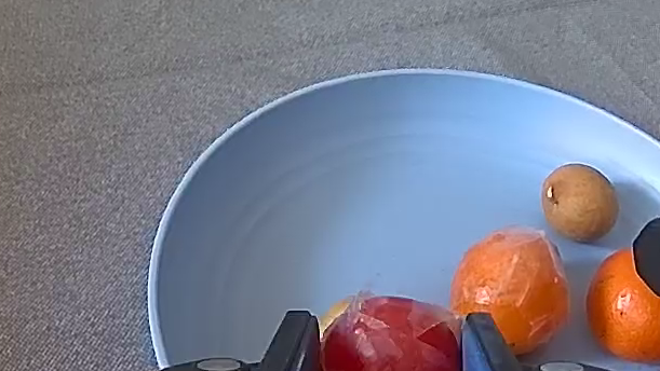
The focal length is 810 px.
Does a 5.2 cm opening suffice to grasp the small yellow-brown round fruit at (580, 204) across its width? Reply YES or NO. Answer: YES
